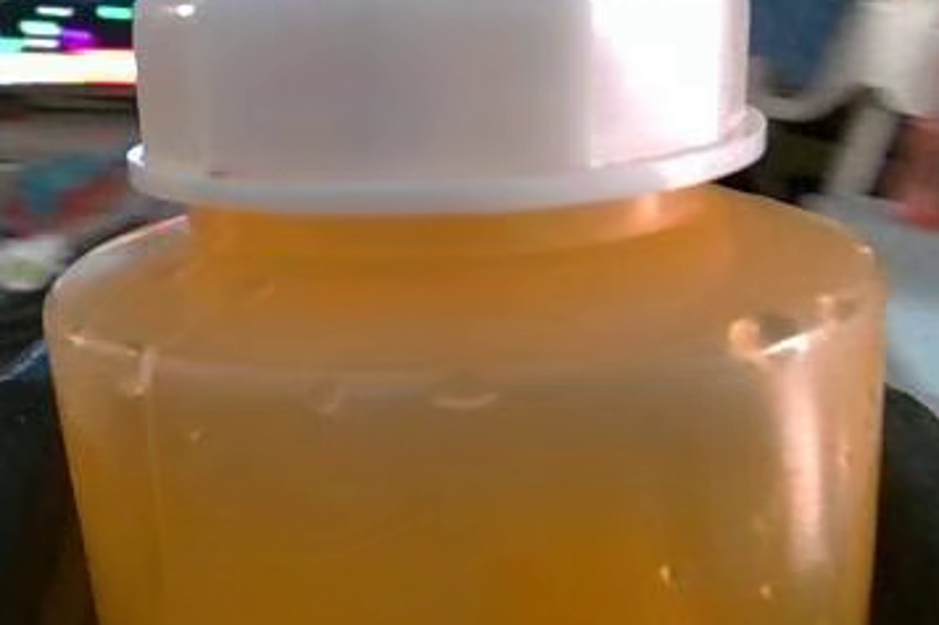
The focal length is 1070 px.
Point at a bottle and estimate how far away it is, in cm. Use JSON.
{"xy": [457, 238], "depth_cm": 5.9}
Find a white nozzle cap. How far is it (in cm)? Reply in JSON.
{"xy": [418, 85], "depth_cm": 5.7}
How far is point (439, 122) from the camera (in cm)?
5.8
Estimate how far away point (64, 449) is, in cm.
6.7
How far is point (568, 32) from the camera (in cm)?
5.7
